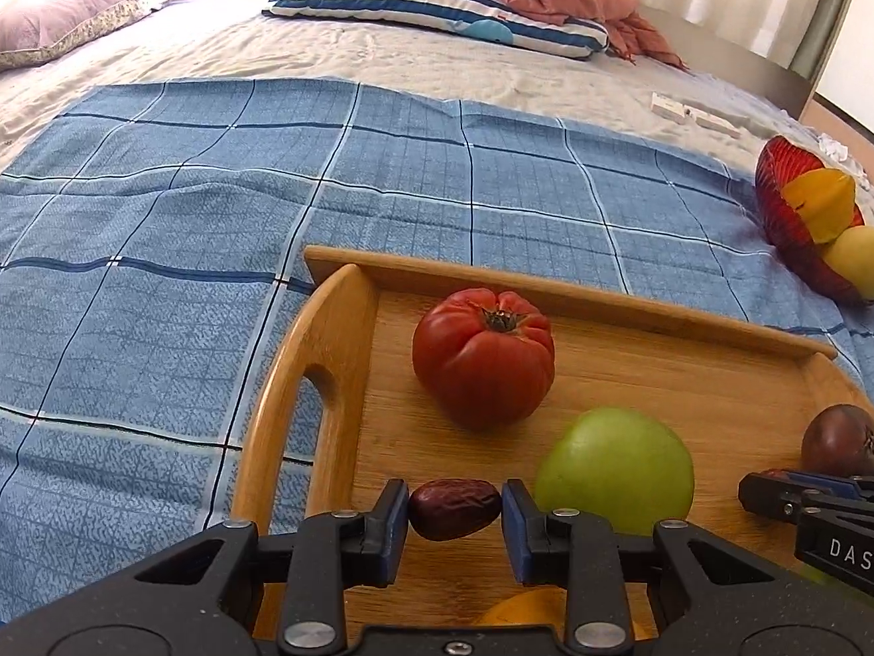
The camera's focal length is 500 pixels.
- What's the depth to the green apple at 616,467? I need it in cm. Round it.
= 15
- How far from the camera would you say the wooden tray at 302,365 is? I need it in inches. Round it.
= 7
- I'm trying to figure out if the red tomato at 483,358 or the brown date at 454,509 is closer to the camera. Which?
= brown date
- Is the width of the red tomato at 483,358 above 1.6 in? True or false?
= True.
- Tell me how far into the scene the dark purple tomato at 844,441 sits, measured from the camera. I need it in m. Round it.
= 0.20
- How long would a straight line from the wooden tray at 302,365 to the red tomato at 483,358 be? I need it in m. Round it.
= 0.07
